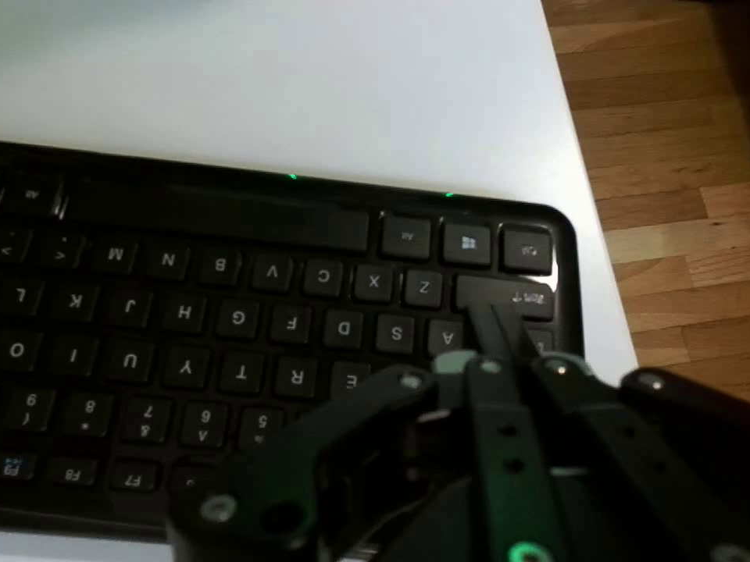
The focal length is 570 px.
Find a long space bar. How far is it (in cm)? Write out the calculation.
Location: (188, 209)
Opposite edges: (70, 197), (368, 230)
Apparent size = √((368 − 70)² + (230 − 197)²) = 300 px
Actual size ≈ 11.3 cm
Distance from the camera = focal length × actual size ÷ apparent size = 570 × 11.3 ÷ 300 = 21.5 cm
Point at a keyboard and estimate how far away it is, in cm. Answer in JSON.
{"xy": [140, 303], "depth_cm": 20.5}
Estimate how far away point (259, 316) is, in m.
0.207
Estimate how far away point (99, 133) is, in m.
0.240
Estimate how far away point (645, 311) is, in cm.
99.9
